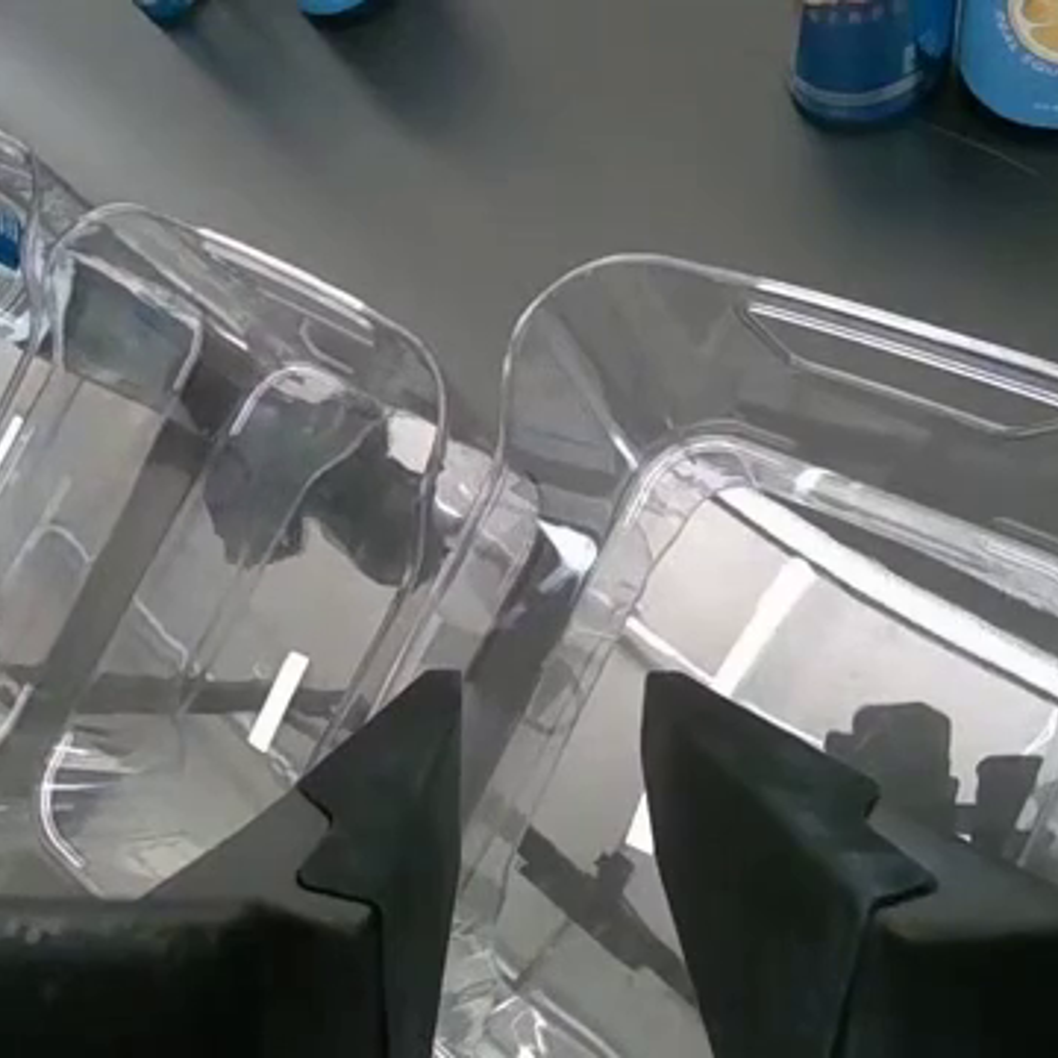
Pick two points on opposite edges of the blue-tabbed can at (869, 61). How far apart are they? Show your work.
True size ≈ 4.8 cm
Edges: (794, 61), (947, 61)
Apparent size = 947 - 794 = 153 px
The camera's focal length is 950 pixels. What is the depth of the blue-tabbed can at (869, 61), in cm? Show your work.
Depth = focal length × true size / apparent size = 950 × 4.8 / 153 = 29.8 cm
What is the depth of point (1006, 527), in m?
0.284
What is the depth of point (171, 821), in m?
0.380
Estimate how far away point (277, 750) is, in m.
0.367
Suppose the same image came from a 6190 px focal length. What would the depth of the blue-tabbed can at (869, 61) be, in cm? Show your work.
Depth = focal length × true size / apparent size = 6190 × 4.8 / 153 = 194.2 cm
